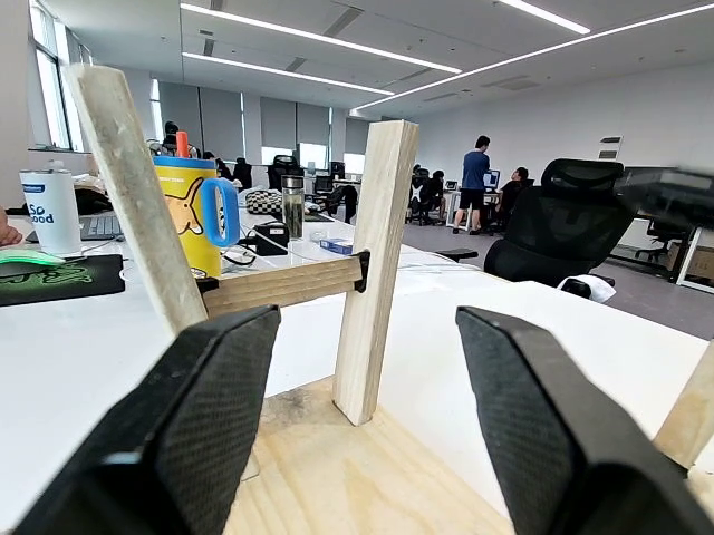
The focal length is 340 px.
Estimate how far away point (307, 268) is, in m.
0.213
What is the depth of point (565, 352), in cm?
6.8
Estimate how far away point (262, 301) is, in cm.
20.0
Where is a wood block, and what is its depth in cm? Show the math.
Position in the image: (393, 142)
Edges: (352, 422), (395, 122)
Size in pixels = sqrt((395 - 352)^2 + (422 - 122)^2) = 303 px
True size: about 21.5 cm
Depth = focal length * true size / size in pixels = 340 * 21.5 / 303 = 24.1 cm
